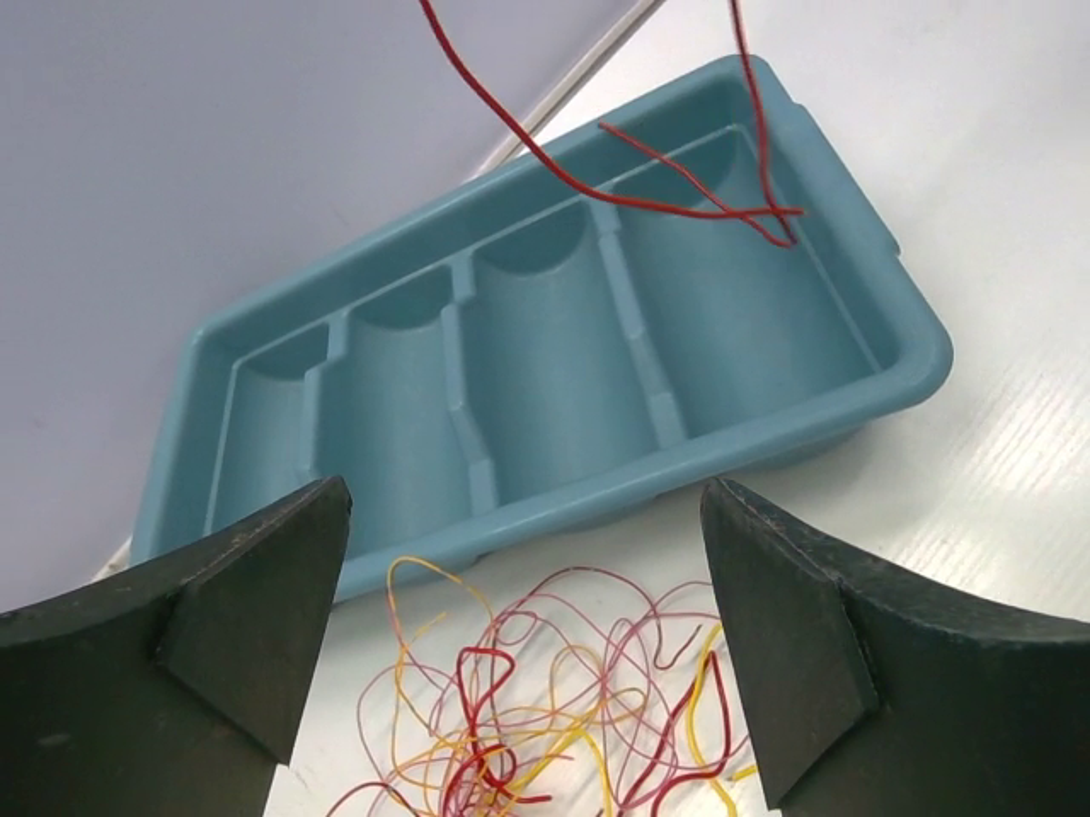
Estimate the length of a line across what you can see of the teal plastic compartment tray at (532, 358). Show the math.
Actual size ≈ 51.6 cm
Opposite edges: (138, 522), (878, 218)
Apparent size = √((878 - 138)² + (522 - 218)²) = 800 px
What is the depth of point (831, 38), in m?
0.556
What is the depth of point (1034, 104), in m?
0.440
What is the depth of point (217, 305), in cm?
59.4
